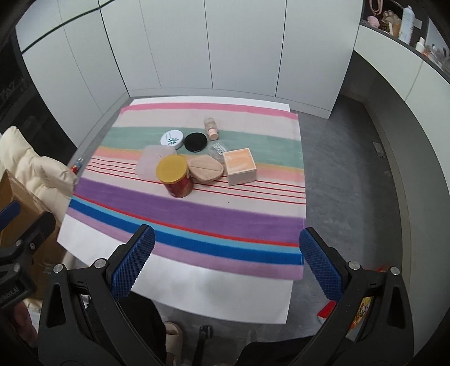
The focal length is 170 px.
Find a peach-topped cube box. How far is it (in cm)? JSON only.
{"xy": [241, 167], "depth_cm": 30.2}
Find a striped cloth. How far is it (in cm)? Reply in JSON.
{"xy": [197, 220], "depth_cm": 29.9}
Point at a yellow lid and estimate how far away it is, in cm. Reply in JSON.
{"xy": [176, 176], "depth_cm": 27.8}
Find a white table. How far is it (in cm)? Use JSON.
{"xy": [214, 293], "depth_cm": 23.2}
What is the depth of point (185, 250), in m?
0.270
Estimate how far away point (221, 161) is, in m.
0.362
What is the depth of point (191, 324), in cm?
56.2
